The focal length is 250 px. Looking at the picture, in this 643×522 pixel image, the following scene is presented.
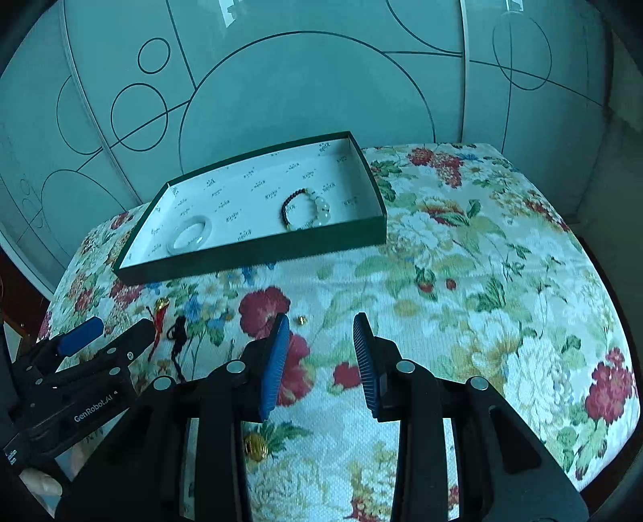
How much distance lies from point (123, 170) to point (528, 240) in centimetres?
72.3

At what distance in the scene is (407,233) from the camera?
23.5 cm

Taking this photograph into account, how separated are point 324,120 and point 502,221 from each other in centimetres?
31.7

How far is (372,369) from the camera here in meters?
0.08

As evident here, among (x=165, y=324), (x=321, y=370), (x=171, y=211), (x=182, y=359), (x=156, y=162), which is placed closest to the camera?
(x=321, y=370)

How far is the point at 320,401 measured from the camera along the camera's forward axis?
0.15 m

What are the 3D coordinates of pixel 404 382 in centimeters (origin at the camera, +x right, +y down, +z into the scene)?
(2.6, 4.0, 7.0)

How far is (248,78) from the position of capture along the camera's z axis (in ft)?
1.01

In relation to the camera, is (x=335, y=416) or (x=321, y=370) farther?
(x=321, y=370)

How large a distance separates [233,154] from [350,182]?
0.25m

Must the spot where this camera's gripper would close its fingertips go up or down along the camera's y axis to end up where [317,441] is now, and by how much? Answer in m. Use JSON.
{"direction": "down", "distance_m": 0.082}

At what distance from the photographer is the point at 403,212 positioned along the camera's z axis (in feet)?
0.84

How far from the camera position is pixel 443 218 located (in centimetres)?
24.0

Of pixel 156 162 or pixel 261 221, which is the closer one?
pixel 261 221

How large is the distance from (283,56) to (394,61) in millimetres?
177

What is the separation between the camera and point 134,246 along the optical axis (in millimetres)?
282

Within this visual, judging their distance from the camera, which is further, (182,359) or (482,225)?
(482,225)

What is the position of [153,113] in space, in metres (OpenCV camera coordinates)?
(-0.314, -0.273, 0.323)

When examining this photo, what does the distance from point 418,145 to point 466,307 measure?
0.976 ft

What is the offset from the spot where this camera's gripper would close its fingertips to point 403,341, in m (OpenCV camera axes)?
(0.058, 0.023, 0.037)

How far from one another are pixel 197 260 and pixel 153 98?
35.3cm

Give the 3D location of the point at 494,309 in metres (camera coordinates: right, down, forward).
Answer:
(0.142, 0.041, 0.165)

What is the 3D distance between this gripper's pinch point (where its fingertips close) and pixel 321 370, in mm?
54

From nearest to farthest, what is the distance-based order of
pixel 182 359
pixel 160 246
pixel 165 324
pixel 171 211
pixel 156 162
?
pixel 182 359 < pixel 165 324 < pixel 160 246 < pixel 171 211 < pixel 156 162

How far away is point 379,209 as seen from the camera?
0.23m

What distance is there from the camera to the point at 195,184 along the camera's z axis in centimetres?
38.0

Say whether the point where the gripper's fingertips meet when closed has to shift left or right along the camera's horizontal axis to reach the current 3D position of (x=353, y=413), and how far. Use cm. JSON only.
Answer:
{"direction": "right", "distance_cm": 2.0}
